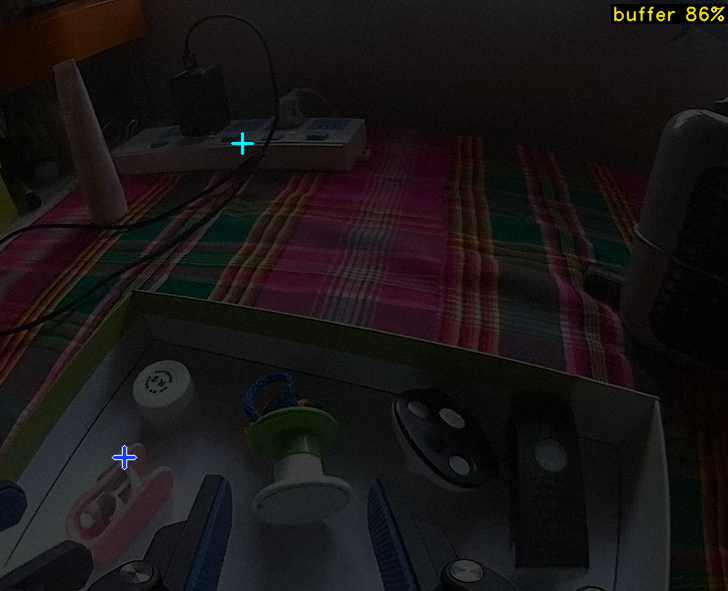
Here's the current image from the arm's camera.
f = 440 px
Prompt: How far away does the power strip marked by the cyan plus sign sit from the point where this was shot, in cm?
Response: 36.5 centimetres

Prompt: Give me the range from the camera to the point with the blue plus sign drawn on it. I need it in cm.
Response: 14.2 centimetres

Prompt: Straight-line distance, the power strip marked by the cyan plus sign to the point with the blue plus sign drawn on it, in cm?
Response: 29.8 centimetres

